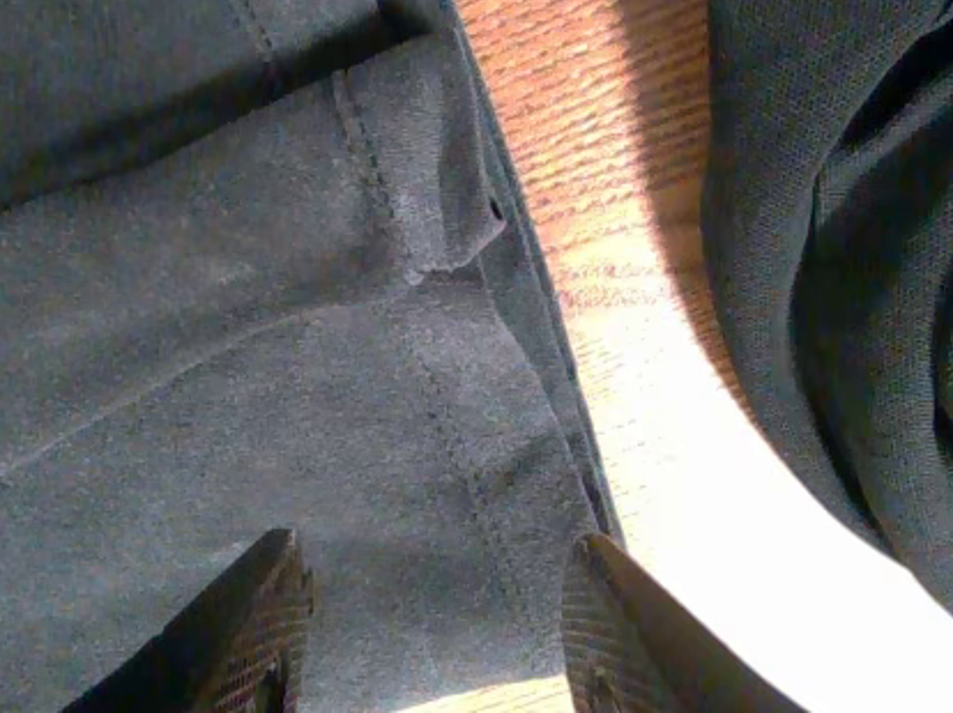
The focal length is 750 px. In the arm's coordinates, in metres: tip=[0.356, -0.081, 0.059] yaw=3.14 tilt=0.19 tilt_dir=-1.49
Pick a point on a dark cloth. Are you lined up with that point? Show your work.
Dark cloth: at (938, 210)
Going straight down, the gripper lands at: (438, 393)
Error right in the image ~ 0.086 m
Error up in the image ~ 0.041 m
Image right, in the arm's axes = (cos(yaw), sin(yaw)) = (cos(3.14), sin(3.14)) = (-1.000, 0.002)
Image up, in the arm's axes = (-sin(yaw), cos(yaw)) = (-0.002, -1.000)
Move = error right * image right + error up * image up = 0.086 * (-1.000, 0.002) + 0.041 * (-0.002, -1.000) = (-0.086, -0.041) m
Target = tip + move = (0.356, -0.081) + (-0.086, -0.041) = (0.270, -0.122) m
Distance to move = sqrt((-0.086)**2 + (-0.041)**2) = 0.095 m
Lined up (within 0.02 m)? 0.095 >= 0.02, so no
